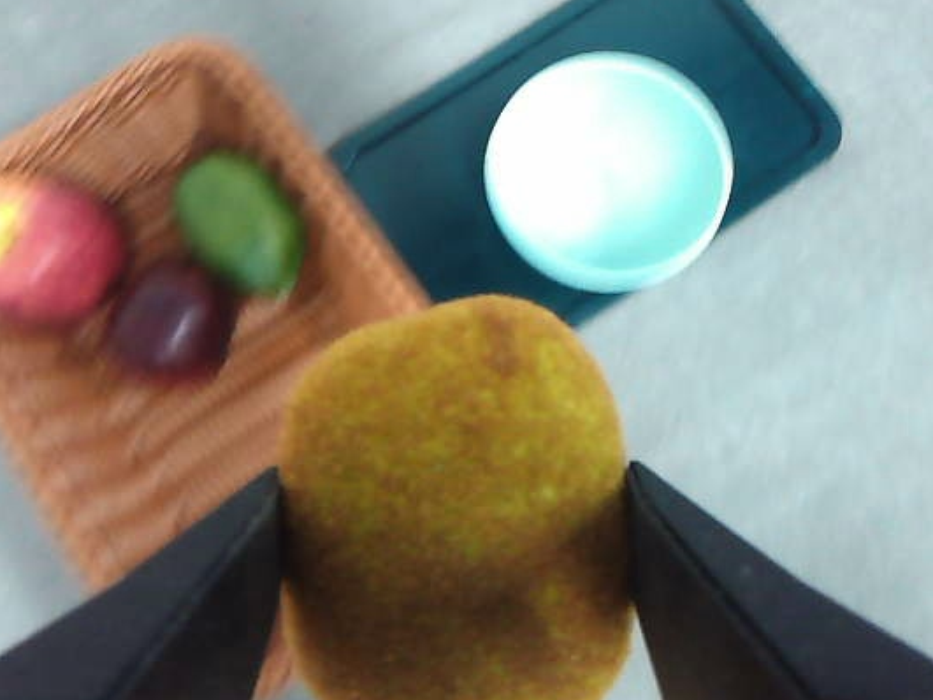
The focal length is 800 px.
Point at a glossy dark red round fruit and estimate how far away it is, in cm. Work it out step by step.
Position in the image: (173, 320)
Endpoints: (160, 375), (185, 265)
Apparent span = √((185 - 160)² + (375 - 265)²) = 113 px
Physical span ≈ 5.4 cm
Depth = focal length · physical span / apparent span = 800 · 5.4 / 113 = 38.2 cm
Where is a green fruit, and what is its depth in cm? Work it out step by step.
Position in the image: (243, 229)
Endpoints: (196, 164), (288, 291)
Apparent span = √((288 - 196)² + (291 - 164)²) = 157 px
Physical span ≈ 7.7 cm
Depth = focal length · physical span / apparent span = 800 · 7.7 / 157 = 39.2 cm
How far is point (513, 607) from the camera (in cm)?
10.2
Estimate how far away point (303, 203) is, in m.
0.404
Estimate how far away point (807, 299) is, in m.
0.447
